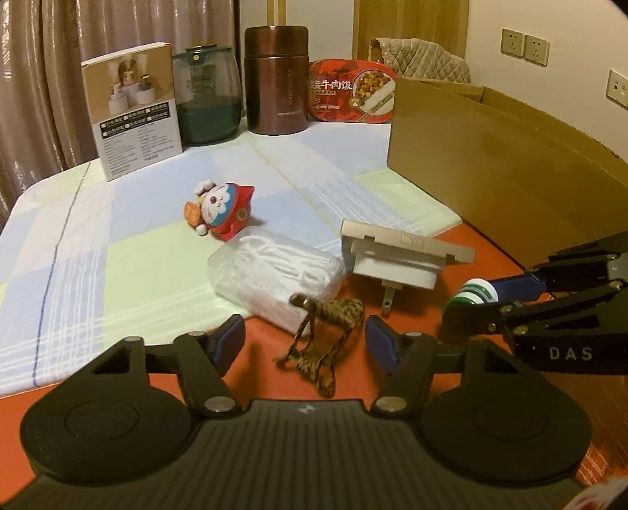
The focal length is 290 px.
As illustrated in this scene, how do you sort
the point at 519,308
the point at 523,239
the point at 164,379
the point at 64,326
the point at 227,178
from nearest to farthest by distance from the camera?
1. the point at 519,308
2. the point at 164,379
3. the point at 64,326
4. the point at 523,239
5. the point at 227,178

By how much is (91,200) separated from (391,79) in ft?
1.877

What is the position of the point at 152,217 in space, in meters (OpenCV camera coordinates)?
(-0.167, -0.035, 0.288)

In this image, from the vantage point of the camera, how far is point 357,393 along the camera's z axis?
0.520ft

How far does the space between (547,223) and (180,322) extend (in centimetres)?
31.5

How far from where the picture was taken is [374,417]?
0.189 ft

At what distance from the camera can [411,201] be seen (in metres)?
0.322

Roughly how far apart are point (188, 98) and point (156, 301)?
33.2 cm

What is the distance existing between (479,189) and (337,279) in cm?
18.8

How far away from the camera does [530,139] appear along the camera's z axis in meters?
0.184

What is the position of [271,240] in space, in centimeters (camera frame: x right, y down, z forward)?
(-2.6, -0.7, 22.1)

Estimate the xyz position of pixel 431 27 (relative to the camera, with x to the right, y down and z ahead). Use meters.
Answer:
(0.364, -0.650, 0.615)

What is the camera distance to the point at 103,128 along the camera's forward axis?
31.0 centimetres

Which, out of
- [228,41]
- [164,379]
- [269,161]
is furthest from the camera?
[228,41]

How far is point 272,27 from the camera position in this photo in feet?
1.211

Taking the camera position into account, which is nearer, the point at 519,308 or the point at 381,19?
the point at 519,308

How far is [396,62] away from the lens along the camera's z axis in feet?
1.886

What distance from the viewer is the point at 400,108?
0.324m

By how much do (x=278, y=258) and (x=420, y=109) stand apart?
242 mm

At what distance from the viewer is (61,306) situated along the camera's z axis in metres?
0.189

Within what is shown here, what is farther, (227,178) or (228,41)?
(228,41)

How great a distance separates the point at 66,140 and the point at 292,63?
3.603 feet

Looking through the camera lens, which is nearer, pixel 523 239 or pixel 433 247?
pixel 433 247
